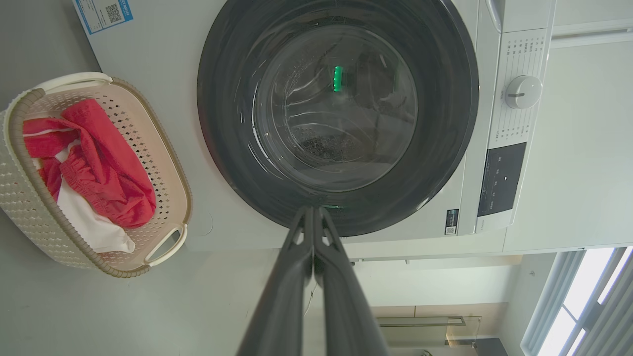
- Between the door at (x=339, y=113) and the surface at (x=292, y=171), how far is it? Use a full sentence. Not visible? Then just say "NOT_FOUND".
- distance from the surface at (x=292, y=171) to the door at (x=339, y=113) is roughly 14.7 cm
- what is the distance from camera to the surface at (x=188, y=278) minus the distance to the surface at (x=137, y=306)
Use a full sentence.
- Relative to the surface at (x=137, y=306), the surface at (x=188, y=278) is further back by 16.3 cm.
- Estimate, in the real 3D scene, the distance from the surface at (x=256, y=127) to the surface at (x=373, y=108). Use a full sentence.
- As the crow flies, the surface at (x=256, y=127) to the surface at (x=373, y=108) is 22.0 cm.
